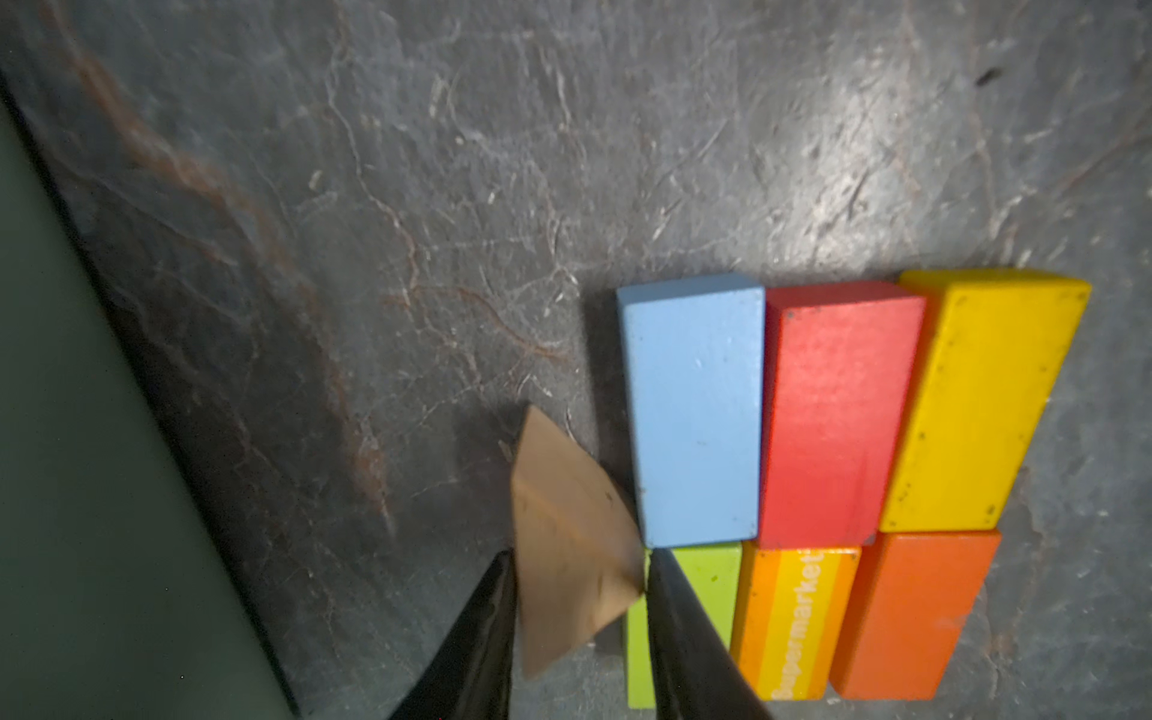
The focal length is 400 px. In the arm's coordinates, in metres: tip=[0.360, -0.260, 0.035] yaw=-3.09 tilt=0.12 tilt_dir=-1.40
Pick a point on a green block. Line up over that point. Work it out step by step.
Green block: pixel (710, 579)
Where the gripper would land: (581, 576)
Gap right in the picture ≈ 0.034 m
Gap up in the picture ≈ -0.010 m
Picture right, in the arm's axes = (cos(yaw), sin(yaw)) = (cos(-3.09), sin(-3.09)) = (-0.999, -0.052)
Picture up, in the arm's axes = (-sin(yaw), cos(yaw)) = (0.052, -0.999)
Move = gap right × picture right + gap up × picture up = 0.034 × (-0.999, -0.052) + (-0.010) × (0.052, -0.999) = (-0.034, 0.008) m
Goal = tip + move = (0.360, -0.260) + (-0.034, 0.008) = (0.326, -0.252) m
Length of the move = √((-0.034)² + 0.008²) = 0.035 m
Lined up before moving (within 0.02 m)? 0.035 ≥ 0.02, so no
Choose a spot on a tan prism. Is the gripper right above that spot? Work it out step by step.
Tan prism: pixel (560, 498)
Where the gripper would land: (581, 576)
Gap right in the picture ≈ -0.005 m
Gap up in the picture ≈ 0.018 m
Picture right, in the arm's axes = (cos(yaw), sin(yaw)) = (cos(-3.09), sin(-3.09)) = (-0.999, -0.052)
Picture up, in the arm's axes = (-sin(yaw), cos(yaw)) = (0.052, -0.999)
Move = gap right × picture right + gap up × picture up = -0.005 × (-0.999, -0.052) + 0.018 × (0.052, -0.999) = (0.006, -0.018) m
Goal = tip + move = (0.360, -0.260) + (0.006, -0.018) = (0.366, -0.278) m
Length of the move = √(0.006² + (-0.018)²) = 0.019 m
Lined up (within 0.02 m)? 0.019 < 0.02, so yes
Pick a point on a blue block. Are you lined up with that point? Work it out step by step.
Blue block: pixel (691, 404)
Where the gripper would land: (581, 576)
Gap right in the picture ≈ 0.024 m
Gap up in the picture ≈ 0.039 m
Picture right, in the arm's axes = (cos(yaw), sin(yaw)) = (cos(-3.09), sin(-3.09)) = (-0.999, -0.052)
Picture up, in the arm's axes = (-sin(yaw), cos(yaw)) = (0.052, -0.999)
Move = gap right × picture right + gap up × picture up = 0.024 × (-0.999, -0.052) + 0.039 × (0.052, -0.999) = (-0.022, -0.040) m
Goal = tip + move = (0.360, -0.260) + (-0.022, -0.040) = (0.338, -0.300) m
Length of the move = √((-0.022)² + (-0.040)²) = 0.046 m
Lined up (within 0.02 m)? 0.046 ≥ 0.02, so no
